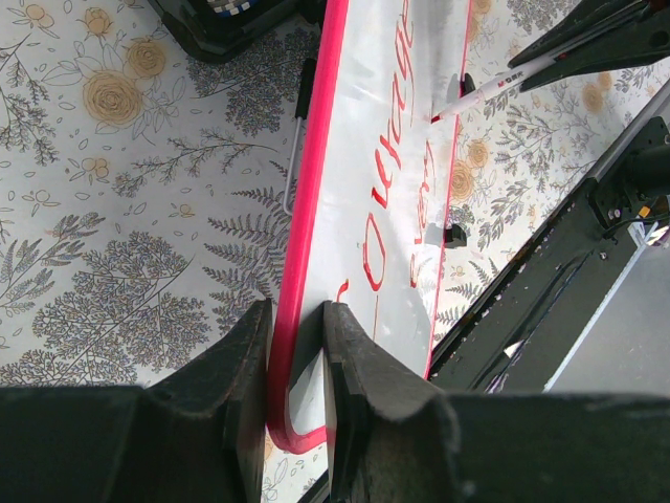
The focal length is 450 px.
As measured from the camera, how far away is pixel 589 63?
0.839ft

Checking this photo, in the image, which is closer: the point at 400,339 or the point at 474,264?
the point at 400,339

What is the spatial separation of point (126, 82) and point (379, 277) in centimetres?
24.5

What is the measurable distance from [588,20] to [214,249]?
0.904 ft

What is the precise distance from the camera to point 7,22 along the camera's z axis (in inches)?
11.23

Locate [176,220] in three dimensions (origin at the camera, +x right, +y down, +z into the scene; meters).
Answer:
(-0.119, -0.023, 0.329)

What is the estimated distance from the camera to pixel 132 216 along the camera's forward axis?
0.314 m

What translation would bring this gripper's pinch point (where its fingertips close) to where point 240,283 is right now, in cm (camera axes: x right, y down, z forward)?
(-6.4, 0.5, 20.1)

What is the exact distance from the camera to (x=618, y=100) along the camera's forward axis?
61.6 centimetres

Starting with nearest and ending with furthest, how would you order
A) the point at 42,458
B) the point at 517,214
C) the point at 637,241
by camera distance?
1. the point at 42,458
2. the point at 517,214
3. the point at 637,241

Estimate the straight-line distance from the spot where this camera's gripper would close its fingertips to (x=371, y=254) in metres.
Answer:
0.054

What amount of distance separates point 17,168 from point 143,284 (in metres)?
0.111

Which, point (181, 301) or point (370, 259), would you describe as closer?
point (370, 259)

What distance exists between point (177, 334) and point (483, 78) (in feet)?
1.345

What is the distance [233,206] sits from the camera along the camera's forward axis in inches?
13.82

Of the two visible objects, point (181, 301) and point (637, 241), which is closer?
point (181, 301)

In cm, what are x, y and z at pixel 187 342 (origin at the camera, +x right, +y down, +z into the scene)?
(-11.0, 6.7, 32.8)

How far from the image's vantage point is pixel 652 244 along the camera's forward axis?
0.626m

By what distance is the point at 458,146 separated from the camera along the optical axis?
0.473 meters

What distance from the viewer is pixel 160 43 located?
0.332 metres

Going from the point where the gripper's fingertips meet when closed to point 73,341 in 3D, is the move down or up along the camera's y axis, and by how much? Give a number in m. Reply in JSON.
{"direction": "down", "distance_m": 0.040}

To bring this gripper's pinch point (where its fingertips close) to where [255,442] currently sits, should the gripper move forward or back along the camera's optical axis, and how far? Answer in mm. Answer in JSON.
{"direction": "back", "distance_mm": 46}

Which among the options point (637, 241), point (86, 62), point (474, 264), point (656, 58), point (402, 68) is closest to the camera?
point (402, 68)

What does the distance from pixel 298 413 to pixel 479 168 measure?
41.4cm

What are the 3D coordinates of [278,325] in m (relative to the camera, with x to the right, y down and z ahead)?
(-0.016, 0.020, 0.124)

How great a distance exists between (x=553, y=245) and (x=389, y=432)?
0.541m

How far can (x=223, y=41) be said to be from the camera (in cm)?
32.5
